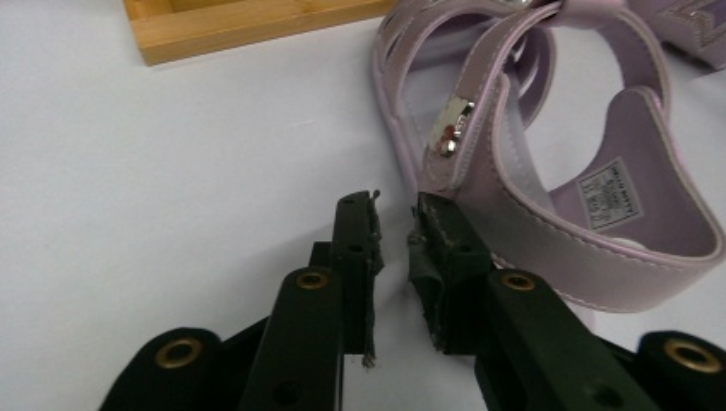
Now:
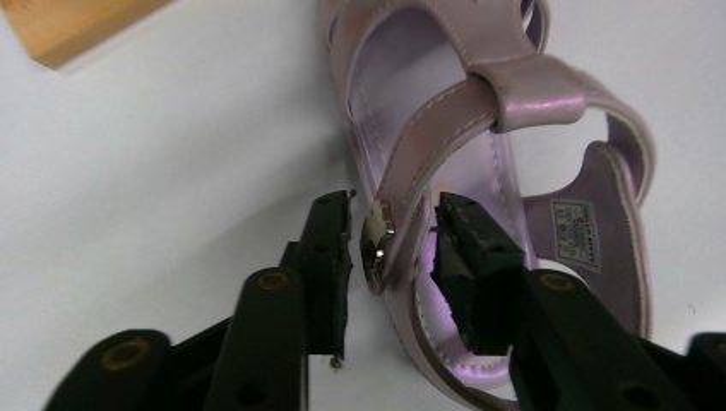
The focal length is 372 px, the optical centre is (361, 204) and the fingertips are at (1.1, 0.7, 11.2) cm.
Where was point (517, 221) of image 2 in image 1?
[548, 210]
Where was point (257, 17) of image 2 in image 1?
[321, 59]
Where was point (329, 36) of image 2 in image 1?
[385, 58]
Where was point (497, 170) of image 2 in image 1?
[521, 166]
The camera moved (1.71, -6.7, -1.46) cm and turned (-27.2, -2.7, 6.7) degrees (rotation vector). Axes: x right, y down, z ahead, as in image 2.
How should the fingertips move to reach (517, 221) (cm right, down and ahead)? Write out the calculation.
Match in image 1: (548, 210)
Lens distortion: small
Without the rotation = (548, 210) rotated by (27.2, 2.7, -6.7) degrees = (586, -10)
Parallax in y = -10 − 221 = -231 px
Pixels from centre = -10 − 204 = -214 px
Depth = (focal length × move down − pixels from centre × move ahead) / parallax = (372 × (-6.7) − (-214) × (-1.46)) / (-231) = (-2492.4 − 312.44) / (-231) = -2804.84 / (-231) = 12.1 cm
Right of the camera = (x − centre x) × depth / focal length = (517 − 361) × 12.1 / 372 = 5.1 cm
Down from the camera = (y − centre y) × depth / focal length = (221 − 204) × 12.1 / 372 = 0.6 cm
From the fingertips = (right, down, depth) − fingertips = (5.1, 0.6, 12.1) − (1.1, 0.7, 11.2) = (4.0, -0.1, 0.9) cm
Would closing now pinch that exact spot? maybe
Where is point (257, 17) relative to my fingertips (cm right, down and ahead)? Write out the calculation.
Match in image 1: (321, 59)
Lens distortion: small
Without the rotation = (321, 59) rotated by (27.2, 2.7, -6.7) degrees = (290, -205)
Parallax in y = -205 − 17 = -222 px
Pixels from centre = -205 − 204 = -409 px
Depth = (focal length × move down − pixels from centre × move ahead) / parallax = (372 × (-6.7) − (-409) × (-1.46)) / (-222) = (-2492.4 − 597.14) / (-222) = -3089.54 / (-222) = 13.9 cm
Right of the camera = (x − centre x) × depth / focal length = (257 − 361) × 13.9 / 372 = -3.9 cm
Down from the camera = (y − centre y) × depth / focal length = (17 − 204) × 13.9 / 372 = -7.0 cm
From the fingertips = (right, down, depth) − fingertips = (-3.9, -7.0, 13.9) − (1.1, 0.7, 11.2) = (-5.0, -7.7, 2.7) cm
Would closing now pinch that exact spot? no
